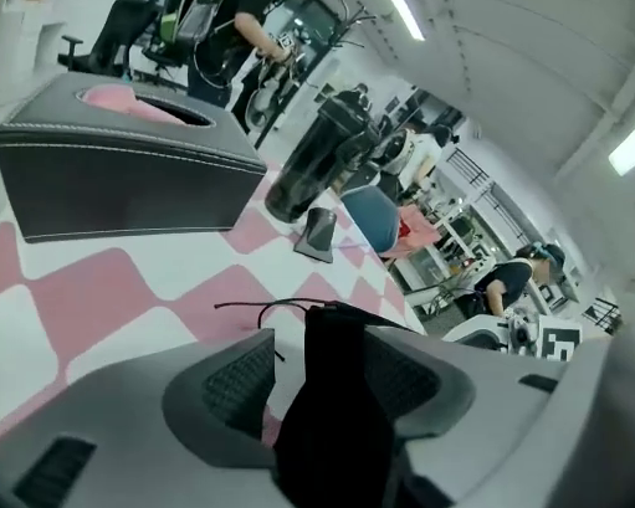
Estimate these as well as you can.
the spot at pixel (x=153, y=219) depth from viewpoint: 13.2 centimetres
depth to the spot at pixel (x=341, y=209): 49.7 centimetres
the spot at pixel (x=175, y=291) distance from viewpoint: 13.8 centimetres
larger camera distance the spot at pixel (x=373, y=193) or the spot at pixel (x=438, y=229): the spot at pixel (x=438, y=229)
